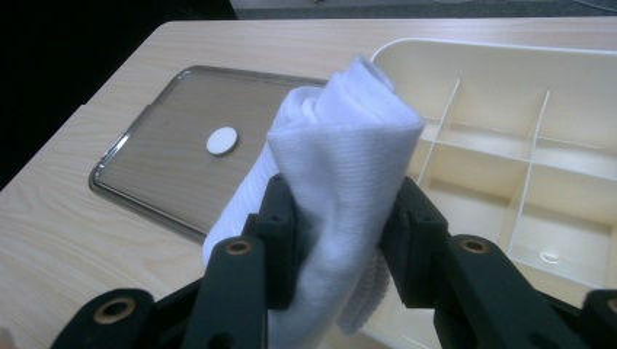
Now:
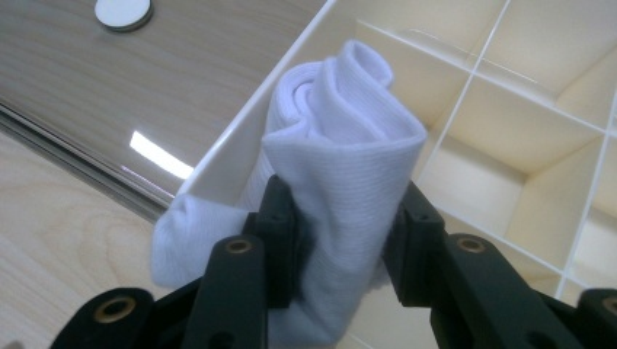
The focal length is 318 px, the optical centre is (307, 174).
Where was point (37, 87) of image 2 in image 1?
[179, 198]
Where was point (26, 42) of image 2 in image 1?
[172, 173]
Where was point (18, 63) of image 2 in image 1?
[168, 185]
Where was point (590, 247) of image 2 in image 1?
[569, 248]
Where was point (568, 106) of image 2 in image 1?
[526, 147]
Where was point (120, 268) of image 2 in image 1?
hidden
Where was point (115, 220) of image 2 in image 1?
hidden
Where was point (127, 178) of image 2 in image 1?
hidden
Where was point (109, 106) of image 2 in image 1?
[220, 202]
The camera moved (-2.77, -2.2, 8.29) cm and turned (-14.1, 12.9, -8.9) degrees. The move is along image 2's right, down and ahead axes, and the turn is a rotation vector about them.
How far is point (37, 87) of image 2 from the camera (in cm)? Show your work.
Same point in image 1: (179, 198)
Lens distortion: small
Corrected for the turn = (179, 198) rotated by (14.1, -12.9, 8.9) degrees = (86, 87)
Disparity in x = 86 − 37 = 49 px
Pixels from centre = 86 − 307 = -221 px
Depth = (focal length × move right − pixels from centre × move ahead) ÷ disparity = (318 × (-2.77) − (-221) × 8.29) ÷ 49 = (-880.86 − (-1832.09)) ÷ 49 = 951.23 ÷ 49 = 19.4 cm
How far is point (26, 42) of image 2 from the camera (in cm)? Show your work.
Same point in image 1: (172, 173)
Lens distortion: small
Corrected for the turn = (172, 173) rotated by (14.1, -12.9, 8.9) degrees = (77, 56)
Disparity in x = 77 − 26 = 51 px
Pixels from centre = 77 − 307 = -230 px
Depth = (focal length × move right − pixels from centre × move ahead) ÷ disparity = (318 × (-2.77) − (-230) × 8.29) ÷ 51 = (-880.86 − (-1906.7)) ÷ 51 = 1025.84 ÷ 51 = 20.1 cm
